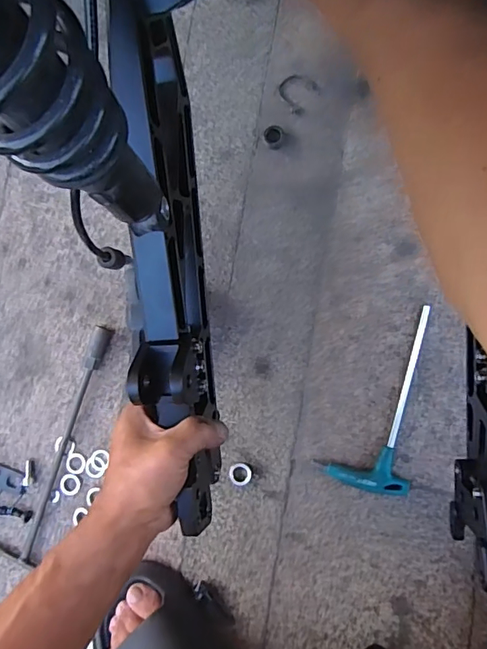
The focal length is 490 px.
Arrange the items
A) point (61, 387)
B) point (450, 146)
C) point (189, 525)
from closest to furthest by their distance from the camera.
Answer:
1. point (450, 146)
2. point (189, 525)
3. point (61, 387)

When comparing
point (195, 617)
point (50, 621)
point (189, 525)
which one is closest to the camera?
point (50, 621)

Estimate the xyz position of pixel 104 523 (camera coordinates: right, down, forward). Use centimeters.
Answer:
(-9.2, 13.2, 32.3)

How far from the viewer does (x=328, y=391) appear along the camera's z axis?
0.525 metres

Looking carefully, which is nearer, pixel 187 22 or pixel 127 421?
pixel 127 421

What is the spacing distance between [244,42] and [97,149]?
0.463m

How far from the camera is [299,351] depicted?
0.530 metres

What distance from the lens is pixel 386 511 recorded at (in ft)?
1.674

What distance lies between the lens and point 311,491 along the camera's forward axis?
1.692 ft

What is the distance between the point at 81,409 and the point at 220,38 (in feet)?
1.515

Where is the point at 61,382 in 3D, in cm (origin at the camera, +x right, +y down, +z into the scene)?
(-21.3, 6.8, 56.9)

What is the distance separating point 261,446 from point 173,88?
0.357 metres

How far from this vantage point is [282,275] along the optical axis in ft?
1.774

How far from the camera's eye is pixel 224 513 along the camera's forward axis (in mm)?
525

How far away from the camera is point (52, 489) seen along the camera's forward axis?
551mm

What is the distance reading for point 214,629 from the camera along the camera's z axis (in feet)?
1.666

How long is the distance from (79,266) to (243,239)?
199 mm

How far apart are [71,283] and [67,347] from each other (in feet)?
0.249

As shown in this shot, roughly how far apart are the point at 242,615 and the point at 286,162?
495 millimetres

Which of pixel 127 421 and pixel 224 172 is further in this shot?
pixel 224 172

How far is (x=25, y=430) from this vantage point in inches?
22.49

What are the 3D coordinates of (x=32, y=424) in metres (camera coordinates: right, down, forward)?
(-0.248, 0.117, 0.571)

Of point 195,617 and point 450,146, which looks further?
point 195,617
